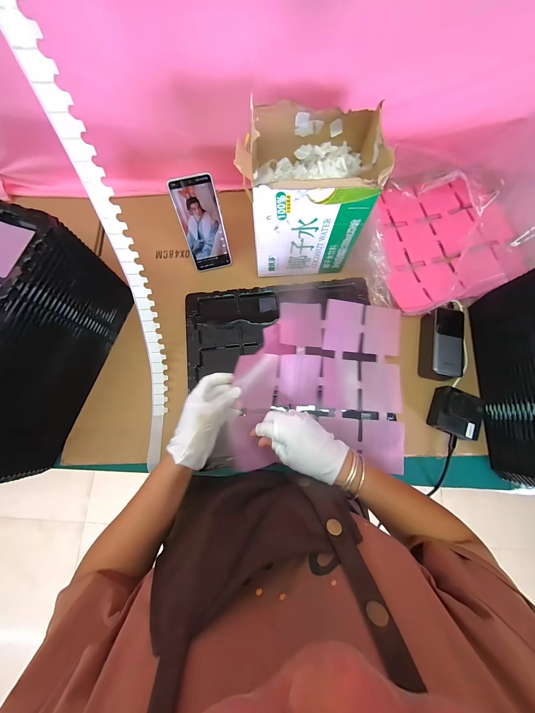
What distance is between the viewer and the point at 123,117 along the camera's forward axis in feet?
1.374

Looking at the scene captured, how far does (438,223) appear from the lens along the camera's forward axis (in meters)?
0.552

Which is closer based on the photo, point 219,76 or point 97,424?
point 219,76

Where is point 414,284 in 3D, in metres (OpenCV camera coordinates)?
(0.308, -0.151, 0.515)

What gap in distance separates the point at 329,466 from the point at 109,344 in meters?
0.457

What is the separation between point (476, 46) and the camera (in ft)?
1.498

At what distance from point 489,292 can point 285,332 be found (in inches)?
15.95

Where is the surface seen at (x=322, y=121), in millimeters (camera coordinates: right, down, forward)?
(84, -357, 373)

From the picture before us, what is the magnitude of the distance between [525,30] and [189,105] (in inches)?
22.81

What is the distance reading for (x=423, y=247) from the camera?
546 mm

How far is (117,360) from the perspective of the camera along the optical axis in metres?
0.505

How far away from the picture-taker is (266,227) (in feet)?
1.296

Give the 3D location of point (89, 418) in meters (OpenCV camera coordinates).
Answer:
(-0.346, 0.122, 0.478)

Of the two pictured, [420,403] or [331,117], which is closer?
[331,117]

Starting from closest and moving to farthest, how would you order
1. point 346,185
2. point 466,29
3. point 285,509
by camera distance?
point 285,509 → point 346,185 → point 466,29

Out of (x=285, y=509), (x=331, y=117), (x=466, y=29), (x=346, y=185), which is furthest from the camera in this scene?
(x=466, y=29)

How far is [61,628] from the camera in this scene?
240 mm

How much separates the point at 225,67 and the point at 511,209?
1.967ft

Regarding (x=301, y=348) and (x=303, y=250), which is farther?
(x=303, y=250)

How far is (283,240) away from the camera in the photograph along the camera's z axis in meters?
0.428

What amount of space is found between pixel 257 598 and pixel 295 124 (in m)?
0.602

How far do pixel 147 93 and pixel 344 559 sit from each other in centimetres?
69.6

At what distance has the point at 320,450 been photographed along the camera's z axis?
334mm
